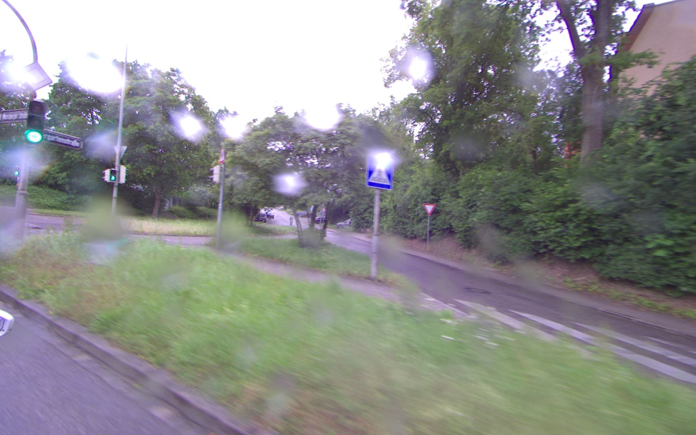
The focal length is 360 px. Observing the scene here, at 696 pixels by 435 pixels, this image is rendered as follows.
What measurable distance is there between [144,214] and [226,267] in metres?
36.9

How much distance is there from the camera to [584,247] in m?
12.5

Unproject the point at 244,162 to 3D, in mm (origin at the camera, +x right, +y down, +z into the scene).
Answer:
(-3594, -2148, 12246)

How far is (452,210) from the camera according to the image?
21.0 metres

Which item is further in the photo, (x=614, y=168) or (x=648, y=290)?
(x=614, y=168)

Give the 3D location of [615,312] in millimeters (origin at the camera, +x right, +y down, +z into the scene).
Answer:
(7088, 2176, 9522)

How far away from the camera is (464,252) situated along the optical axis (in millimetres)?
19626

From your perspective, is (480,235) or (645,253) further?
(480,235)

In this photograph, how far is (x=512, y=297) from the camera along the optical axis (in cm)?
1018

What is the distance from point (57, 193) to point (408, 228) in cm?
2974

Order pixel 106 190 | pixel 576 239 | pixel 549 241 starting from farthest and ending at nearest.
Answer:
1. pixel 106 190
2. pixel 549 241
3. pixel 576 239

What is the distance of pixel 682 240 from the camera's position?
940 centimetres

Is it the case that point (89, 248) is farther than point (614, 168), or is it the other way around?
point (614, 168)

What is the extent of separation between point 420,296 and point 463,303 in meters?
0.97

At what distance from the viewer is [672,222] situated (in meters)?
9.56

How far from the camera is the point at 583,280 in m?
12.2

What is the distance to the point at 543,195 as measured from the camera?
13.4 m

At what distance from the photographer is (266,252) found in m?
11.9

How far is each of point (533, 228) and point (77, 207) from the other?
3518 cm

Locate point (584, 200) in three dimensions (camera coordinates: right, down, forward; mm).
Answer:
(7919, -868, 12067)

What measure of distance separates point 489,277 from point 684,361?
8.83 metres

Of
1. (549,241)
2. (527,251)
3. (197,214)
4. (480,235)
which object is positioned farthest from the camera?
(197,214)

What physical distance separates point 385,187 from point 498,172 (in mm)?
8201
